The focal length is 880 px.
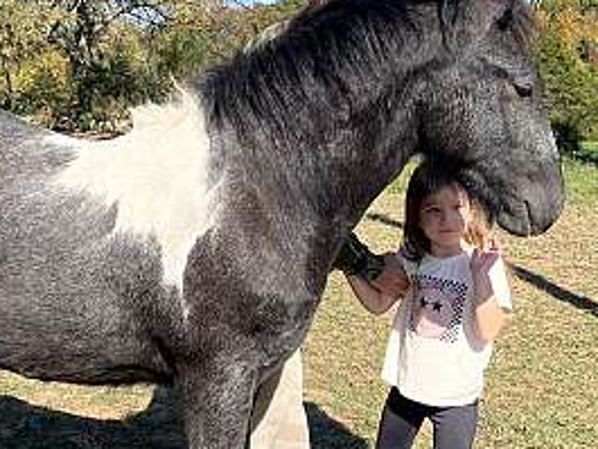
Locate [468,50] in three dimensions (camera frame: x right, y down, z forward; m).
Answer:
(0.42, -0.43, 2.24)

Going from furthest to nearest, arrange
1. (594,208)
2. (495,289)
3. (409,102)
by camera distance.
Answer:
(594,208)
(495,289)
(409,102)

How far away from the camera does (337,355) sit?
6005 mm

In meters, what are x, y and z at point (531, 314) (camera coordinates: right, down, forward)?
(1.87, 0.73, 7.10)

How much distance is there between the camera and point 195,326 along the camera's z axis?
2.40 metres

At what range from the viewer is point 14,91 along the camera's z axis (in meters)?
22.8

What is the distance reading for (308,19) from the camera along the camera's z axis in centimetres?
245

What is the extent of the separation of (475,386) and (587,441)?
1813 mm

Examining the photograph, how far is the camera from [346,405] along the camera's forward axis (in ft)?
16.5

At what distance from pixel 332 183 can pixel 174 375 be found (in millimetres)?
724

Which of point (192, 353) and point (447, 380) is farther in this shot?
point (447, 380)

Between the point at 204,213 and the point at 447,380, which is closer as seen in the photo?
the point at 204,213

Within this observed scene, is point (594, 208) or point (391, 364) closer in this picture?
point (391, 364)

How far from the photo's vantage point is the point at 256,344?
2.43 metres

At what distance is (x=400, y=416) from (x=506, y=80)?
1458mm

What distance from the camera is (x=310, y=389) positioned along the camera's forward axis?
5.27 meters

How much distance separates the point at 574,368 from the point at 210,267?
3.98 metres

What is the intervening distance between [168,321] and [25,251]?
0.47 m

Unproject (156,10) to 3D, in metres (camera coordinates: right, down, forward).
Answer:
(-3.39, -5.10, 21.25)

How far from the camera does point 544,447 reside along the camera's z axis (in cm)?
442

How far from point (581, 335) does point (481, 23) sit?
4.74 m

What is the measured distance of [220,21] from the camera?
2019 centimetres

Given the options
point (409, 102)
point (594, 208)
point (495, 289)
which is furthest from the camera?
point (594, 208)
